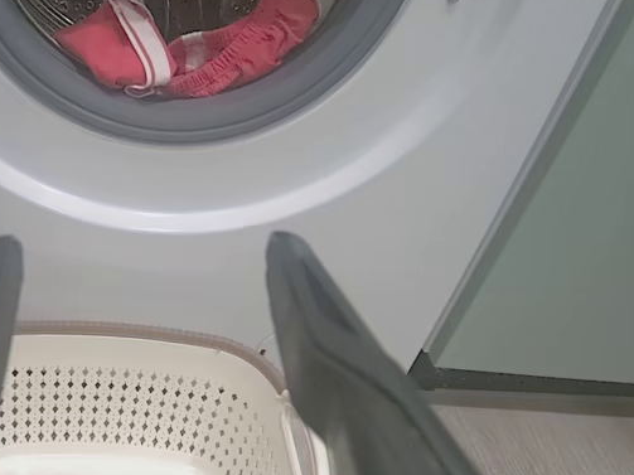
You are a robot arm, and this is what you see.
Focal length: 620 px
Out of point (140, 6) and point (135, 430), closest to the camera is point (140, 6).
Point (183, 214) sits 0.560 m from the camera.
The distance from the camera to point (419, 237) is 0.609 m.
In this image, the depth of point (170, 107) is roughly 0.520 m.
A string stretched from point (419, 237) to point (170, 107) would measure 0.258 m.
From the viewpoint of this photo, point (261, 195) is 0.566 m away.
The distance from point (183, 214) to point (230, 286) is 0.089 m.
